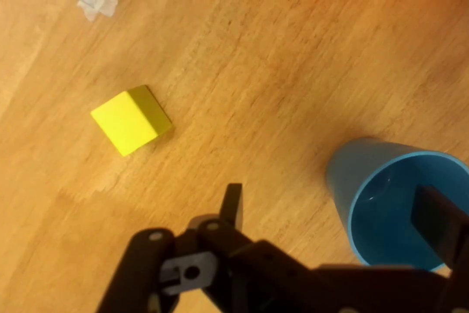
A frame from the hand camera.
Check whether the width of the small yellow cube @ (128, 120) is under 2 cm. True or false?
False
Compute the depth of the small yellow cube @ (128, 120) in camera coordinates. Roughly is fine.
Roughly 20 cm
